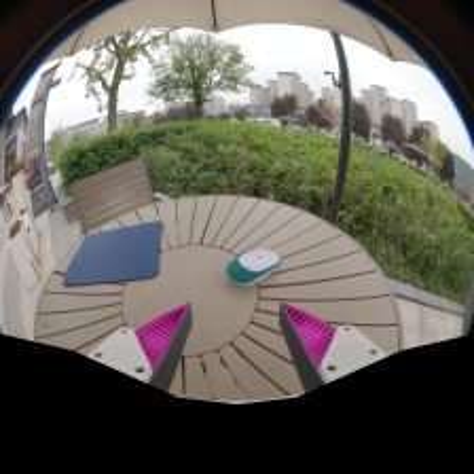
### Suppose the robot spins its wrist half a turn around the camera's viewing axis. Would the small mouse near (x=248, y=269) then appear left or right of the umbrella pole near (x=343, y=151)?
right

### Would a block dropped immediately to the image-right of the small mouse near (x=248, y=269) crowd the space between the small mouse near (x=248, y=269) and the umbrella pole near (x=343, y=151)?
yes

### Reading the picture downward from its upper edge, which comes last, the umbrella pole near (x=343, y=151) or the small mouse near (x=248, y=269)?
the small mouse

